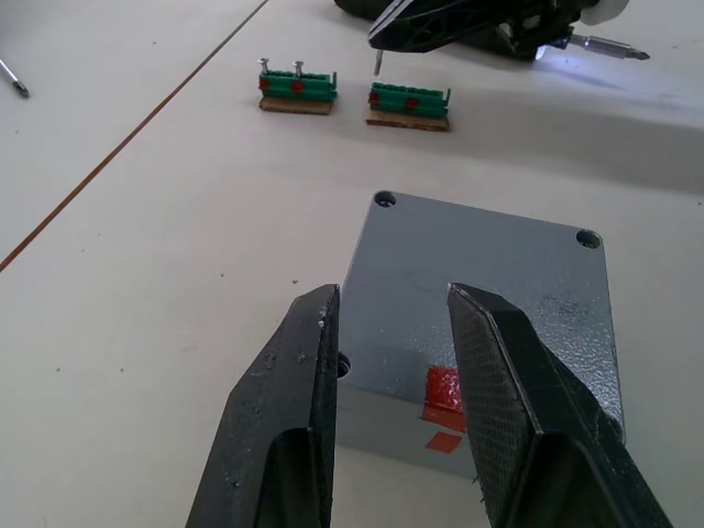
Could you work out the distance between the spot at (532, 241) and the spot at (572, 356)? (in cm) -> 4.0
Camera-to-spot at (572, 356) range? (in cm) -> 11.5
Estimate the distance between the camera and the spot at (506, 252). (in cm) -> 13.6
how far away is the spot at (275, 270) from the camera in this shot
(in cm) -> 19.9
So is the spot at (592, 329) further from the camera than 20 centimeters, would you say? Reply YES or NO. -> NO.
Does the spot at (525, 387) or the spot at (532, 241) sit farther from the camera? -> spot at (532, 241)
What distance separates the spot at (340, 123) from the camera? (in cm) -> 26.6
